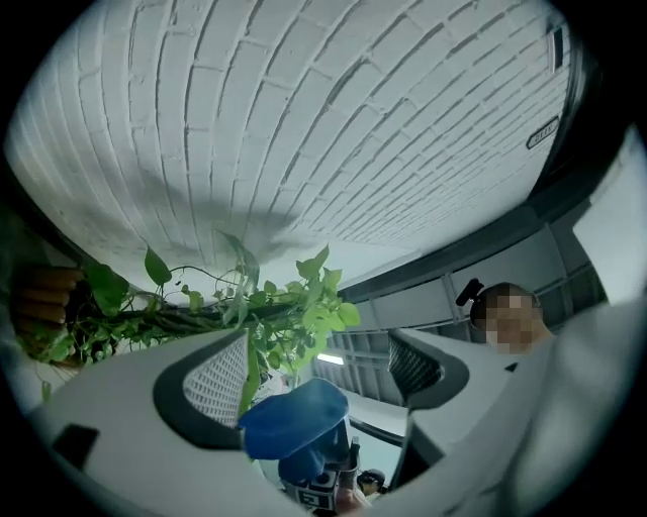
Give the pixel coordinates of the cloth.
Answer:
[293, 419]

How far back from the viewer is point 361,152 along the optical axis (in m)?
0.38

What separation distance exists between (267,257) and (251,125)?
0.74 m

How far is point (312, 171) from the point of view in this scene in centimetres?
41.5

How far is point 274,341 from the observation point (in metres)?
0.62

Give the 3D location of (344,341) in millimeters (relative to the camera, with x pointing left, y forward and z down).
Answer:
(-568, 3619, 2186)

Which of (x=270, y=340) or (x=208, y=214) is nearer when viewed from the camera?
(x=208, y=214)

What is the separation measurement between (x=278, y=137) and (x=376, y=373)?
13.078 feet

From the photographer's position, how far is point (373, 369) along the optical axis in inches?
112.15

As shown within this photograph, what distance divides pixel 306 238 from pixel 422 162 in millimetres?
618

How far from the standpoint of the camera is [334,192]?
518mm

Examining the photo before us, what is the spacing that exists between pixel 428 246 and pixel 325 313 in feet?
4.69

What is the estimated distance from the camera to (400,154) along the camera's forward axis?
0.40 metres

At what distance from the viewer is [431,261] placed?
2030mm

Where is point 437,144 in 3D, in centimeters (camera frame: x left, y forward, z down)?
(-37.7, 36.1, -37.0)

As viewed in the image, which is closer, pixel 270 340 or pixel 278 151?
pixel 278 151

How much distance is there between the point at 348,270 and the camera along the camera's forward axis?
170.8 cm

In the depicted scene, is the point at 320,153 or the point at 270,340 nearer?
the point at 320,153
